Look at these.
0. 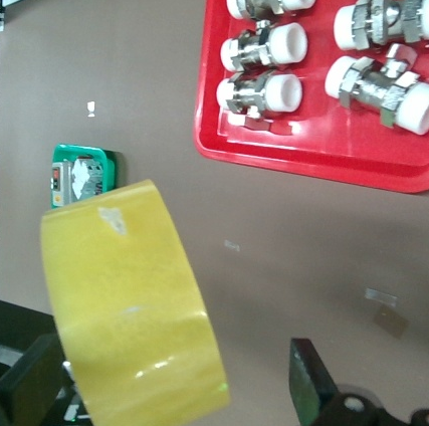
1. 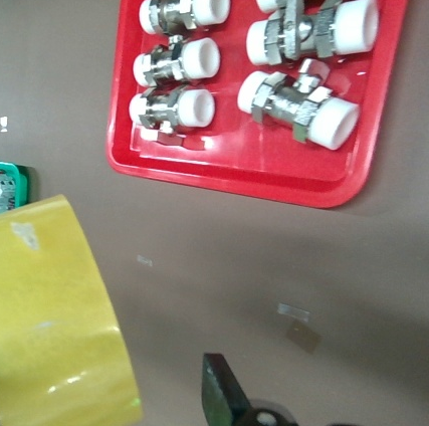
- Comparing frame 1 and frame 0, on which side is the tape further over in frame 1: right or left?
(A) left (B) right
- (A)
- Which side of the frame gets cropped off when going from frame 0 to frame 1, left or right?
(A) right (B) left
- (B)
